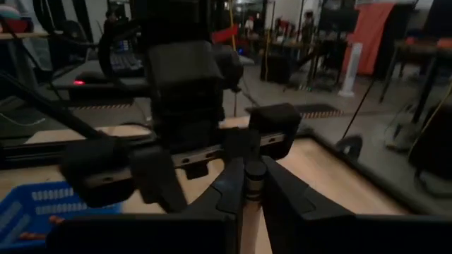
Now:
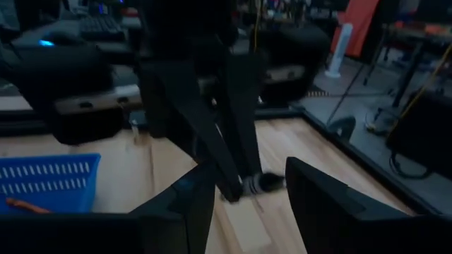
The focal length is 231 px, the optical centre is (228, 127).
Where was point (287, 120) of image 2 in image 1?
[295, 141]
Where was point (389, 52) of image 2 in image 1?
[404, 68]
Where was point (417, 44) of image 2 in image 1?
[431, 59]
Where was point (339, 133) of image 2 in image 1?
[346, 152]
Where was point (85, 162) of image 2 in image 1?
hidden
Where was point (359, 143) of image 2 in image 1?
[379, 162]
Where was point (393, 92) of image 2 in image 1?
[412, 107]
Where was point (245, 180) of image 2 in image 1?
moved
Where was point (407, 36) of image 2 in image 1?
[418, 52]
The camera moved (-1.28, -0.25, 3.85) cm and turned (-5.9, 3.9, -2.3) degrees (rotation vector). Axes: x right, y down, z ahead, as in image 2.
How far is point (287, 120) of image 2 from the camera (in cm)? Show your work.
In image 1: (295, 141)
Lens distortion: small
With the camera's turn undone = (295, 141) rotated by (5.9, -3.9, 2.3) degrees = (278, 119)
Disparity in x = 278 - 287 = -9 px, too small to triangulate
Depth by eye ~ 59.8 cm
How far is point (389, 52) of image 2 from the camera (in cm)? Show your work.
In image 1: (404, 68)
Lens distortion: small
With the camera's turn undone = (404, 68) rotated by (5.9, -3.9, 2.3) degrees = (388, 52)
Disparity in x = 388 - 389 = -1 px, too small to triangulate
Depth by eye ~ 367.6 cm
